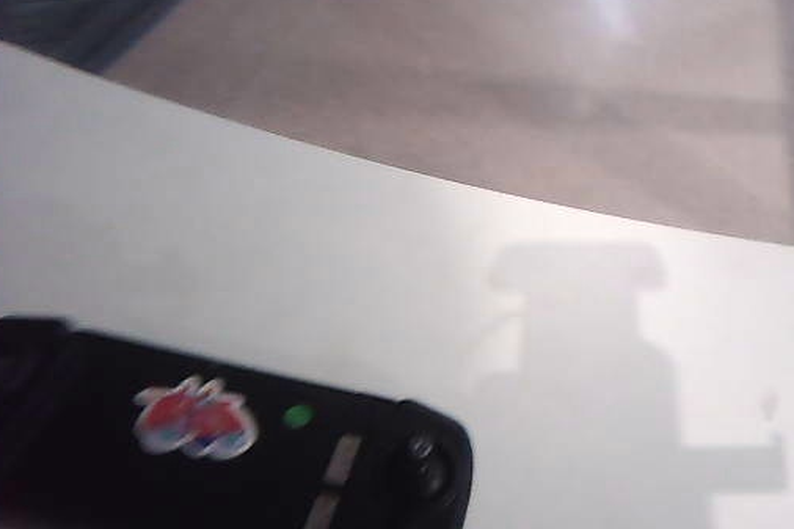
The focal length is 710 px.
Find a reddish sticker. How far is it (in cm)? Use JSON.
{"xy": [200, 419], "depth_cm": 28.3}
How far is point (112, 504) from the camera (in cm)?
25.8
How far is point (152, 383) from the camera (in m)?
0.29
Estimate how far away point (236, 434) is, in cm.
28.1
